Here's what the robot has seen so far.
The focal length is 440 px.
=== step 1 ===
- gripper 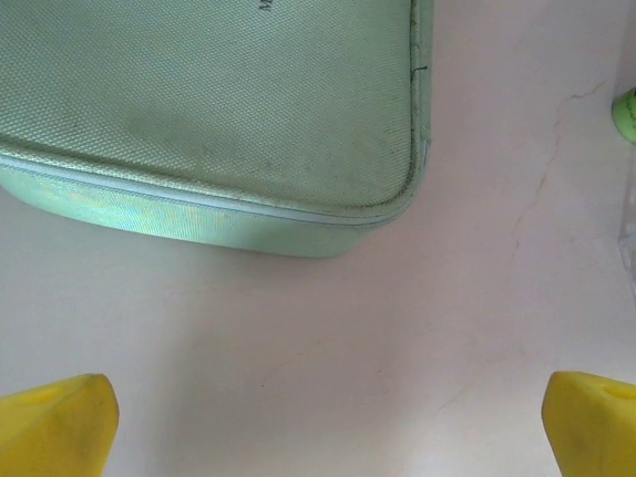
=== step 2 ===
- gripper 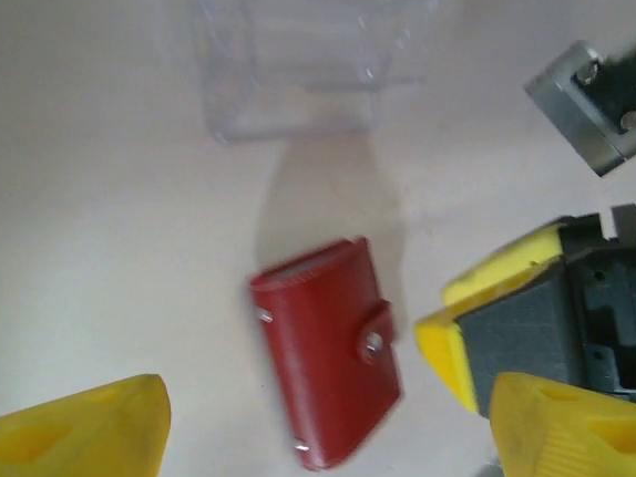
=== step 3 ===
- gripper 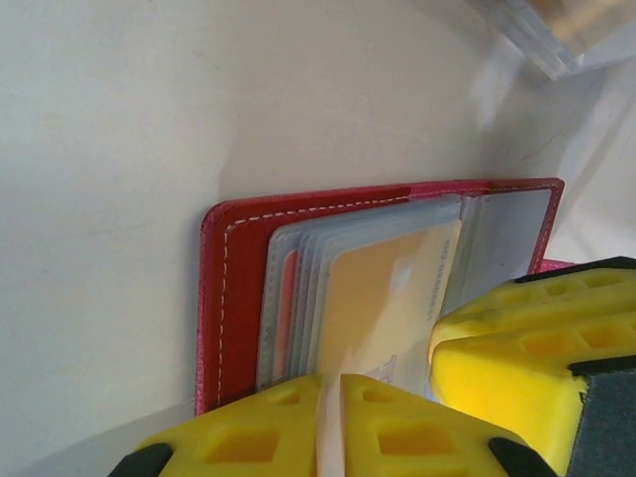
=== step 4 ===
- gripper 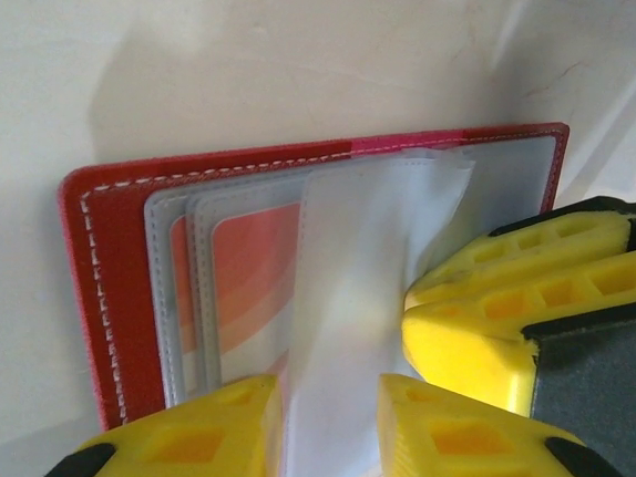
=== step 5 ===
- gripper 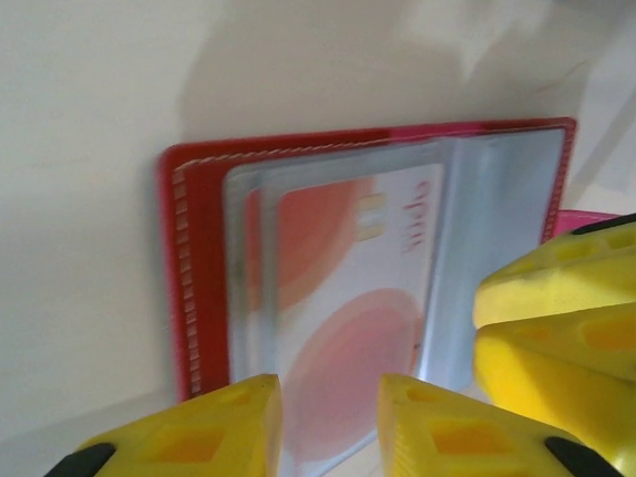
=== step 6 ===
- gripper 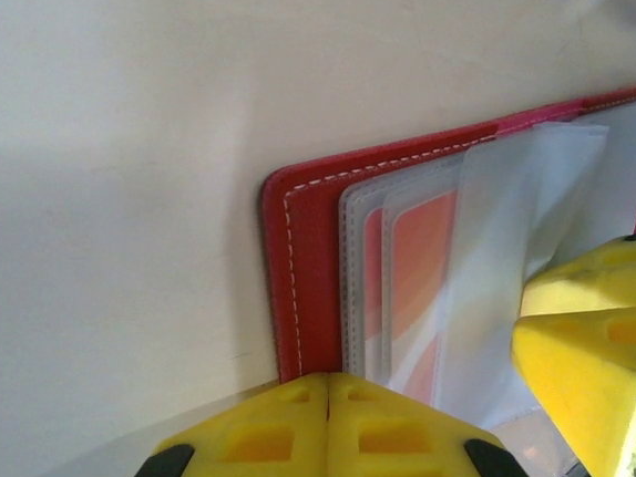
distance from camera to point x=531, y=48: 103 mm
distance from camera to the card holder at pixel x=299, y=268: 79 mm
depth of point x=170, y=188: 63 mm
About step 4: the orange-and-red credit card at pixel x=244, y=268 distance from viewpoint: 86 mm
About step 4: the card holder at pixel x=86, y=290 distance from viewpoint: 71 mm
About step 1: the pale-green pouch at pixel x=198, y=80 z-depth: 187 mm
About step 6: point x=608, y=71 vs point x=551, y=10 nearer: point x=551, y=10
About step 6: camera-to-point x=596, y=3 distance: 113 mm
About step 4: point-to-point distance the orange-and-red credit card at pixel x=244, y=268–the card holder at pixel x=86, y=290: 28 mm
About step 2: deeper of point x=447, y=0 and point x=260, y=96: point x=447, y=0
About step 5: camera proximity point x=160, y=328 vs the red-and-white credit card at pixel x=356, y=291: point x=160, y=328
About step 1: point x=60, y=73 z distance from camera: 171 mm
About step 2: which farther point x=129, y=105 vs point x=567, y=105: point x=129, y=105
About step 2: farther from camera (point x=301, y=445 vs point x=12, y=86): point x=301, y=445
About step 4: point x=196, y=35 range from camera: 73 mm
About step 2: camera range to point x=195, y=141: 201 mm
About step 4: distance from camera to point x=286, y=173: 88 mm
